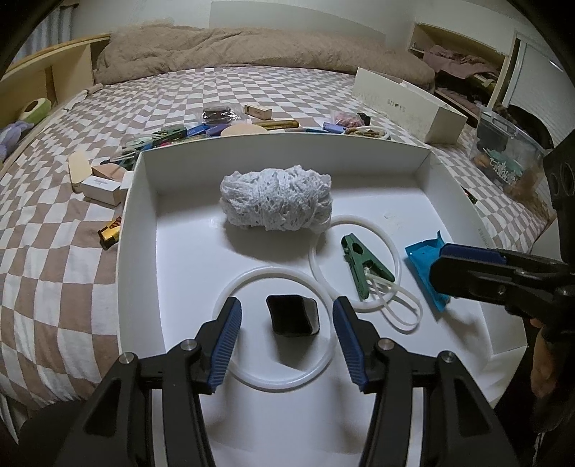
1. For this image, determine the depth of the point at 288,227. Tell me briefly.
Roughly 15.2 centimetres.
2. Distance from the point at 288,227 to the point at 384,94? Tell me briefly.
About 60.3 centimetres.
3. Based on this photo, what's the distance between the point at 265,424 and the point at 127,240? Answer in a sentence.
That's roughly 13.7 centimetres.
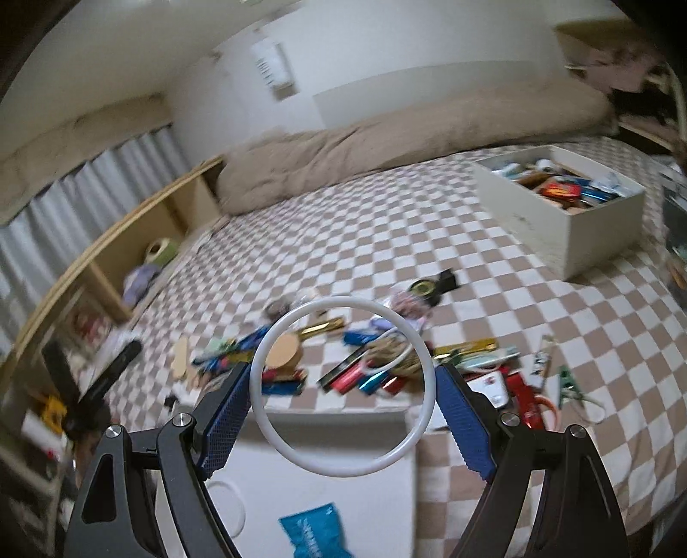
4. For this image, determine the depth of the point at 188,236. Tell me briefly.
Roughly 118.7 centimetres.
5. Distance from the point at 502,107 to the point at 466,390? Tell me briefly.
About 110.3 centimetres.
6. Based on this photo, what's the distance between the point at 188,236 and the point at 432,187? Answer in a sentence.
That's roughly 118.3 centimetres.
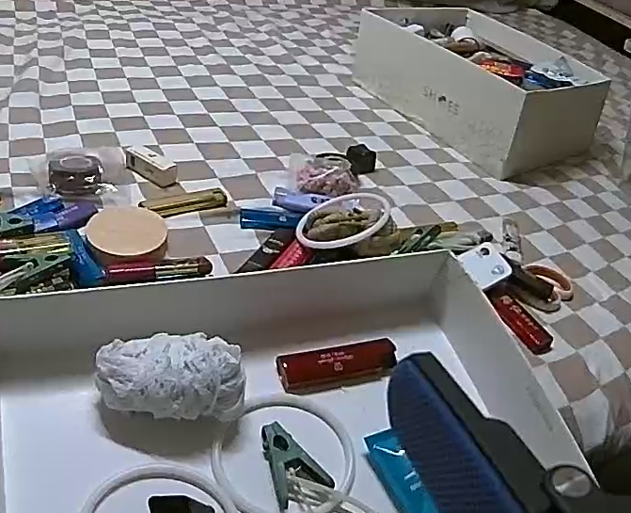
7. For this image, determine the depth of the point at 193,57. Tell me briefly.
Roughly 81.7 centimetres.
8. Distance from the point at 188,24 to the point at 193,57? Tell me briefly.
About 15.8 centimetres.
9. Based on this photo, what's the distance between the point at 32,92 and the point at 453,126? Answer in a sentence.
That's roughly 54.4 centimetres.
